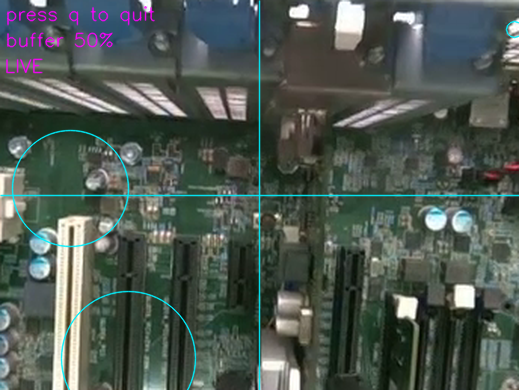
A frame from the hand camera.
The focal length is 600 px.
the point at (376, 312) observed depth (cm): 22.6
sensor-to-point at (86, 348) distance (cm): 22.0
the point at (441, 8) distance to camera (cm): 10.0
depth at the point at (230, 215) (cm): 22.3
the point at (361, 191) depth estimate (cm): 22.4
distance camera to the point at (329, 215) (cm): 22.4
